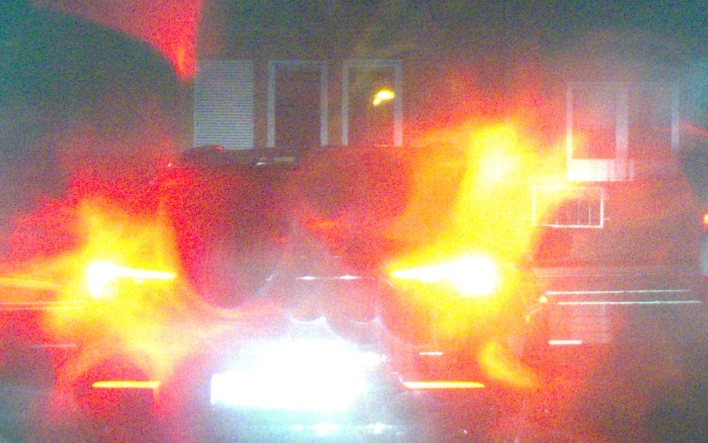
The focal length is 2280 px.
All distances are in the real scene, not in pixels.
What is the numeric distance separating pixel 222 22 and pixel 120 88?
163 cm

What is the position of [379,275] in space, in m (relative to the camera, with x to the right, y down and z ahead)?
(0.09, 0.19, 8.30)

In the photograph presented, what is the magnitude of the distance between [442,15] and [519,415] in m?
22.4

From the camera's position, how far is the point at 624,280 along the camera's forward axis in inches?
1071

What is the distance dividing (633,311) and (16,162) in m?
8.83

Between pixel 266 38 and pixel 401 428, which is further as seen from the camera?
pixel 266 38

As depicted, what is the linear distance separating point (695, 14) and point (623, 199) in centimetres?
384

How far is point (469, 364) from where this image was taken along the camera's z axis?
833cm

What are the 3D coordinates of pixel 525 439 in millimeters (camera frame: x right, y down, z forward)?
(623, 784, 8317)

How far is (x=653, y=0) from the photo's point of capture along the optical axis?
100 ft

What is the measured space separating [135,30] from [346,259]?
2256cm

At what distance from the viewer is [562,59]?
30.6 meters

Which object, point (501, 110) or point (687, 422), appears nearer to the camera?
point (687, 422)

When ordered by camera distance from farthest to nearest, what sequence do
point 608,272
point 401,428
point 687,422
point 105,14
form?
point 105,14 → point 608,272 → point 687,422 → point 401,428

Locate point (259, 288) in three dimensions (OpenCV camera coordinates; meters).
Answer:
(-0.34, 0.24, 8.32)

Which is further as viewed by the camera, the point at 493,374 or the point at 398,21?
the point at 398,21

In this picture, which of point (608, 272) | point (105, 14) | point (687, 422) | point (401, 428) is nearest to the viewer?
point (401, 428)

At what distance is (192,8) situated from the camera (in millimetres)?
30517

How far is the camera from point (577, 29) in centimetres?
3057

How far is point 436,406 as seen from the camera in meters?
8.31

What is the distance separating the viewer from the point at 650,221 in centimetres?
2772

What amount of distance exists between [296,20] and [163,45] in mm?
1810

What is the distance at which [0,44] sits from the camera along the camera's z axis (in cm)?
3074
